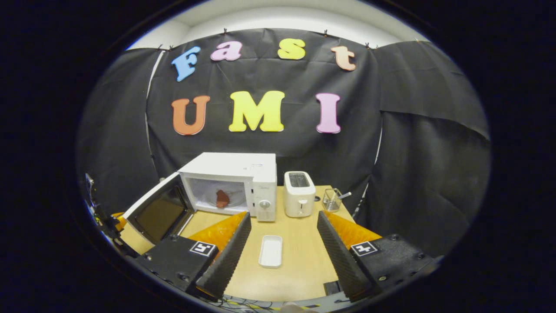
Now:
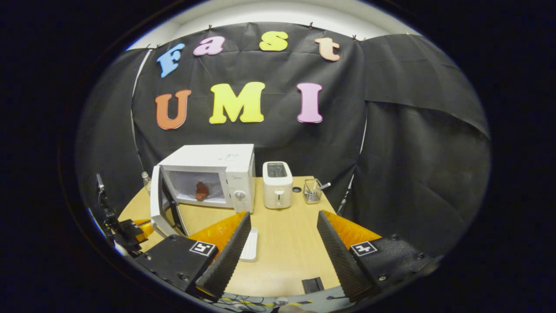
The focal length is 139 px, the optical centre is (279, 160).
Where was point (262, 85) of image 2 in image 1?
[282, 94]
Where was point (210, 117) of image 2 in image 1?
[230, 125]
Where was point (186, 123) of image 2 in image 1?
[205, 130]
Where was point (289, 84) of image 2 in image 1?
[309, 94]
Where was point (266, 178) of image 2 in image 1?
[289, 187]
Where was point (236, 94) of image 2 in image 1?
[256, 103]
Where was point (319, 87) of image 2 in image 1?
[337, 97]
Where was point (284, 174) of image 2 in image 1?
[306, 184]
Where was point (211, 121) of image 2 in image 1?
[230, 128]
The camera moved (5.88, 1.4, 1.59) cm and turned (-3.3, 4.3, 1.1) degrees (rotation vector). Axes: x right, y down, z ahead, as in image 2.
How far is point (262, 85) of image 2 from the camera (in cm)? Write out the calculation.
Same point in image 1: (282, 94)
Lens distortion: too large to triangulate
Estimated depth ≈ 79.1 cm
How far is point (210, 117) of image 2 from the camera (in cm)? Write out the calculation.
Same point in image 1: (230, 125)
Lens distortion: too large to triangulate
Estimated depth ≈ 81.8 cm
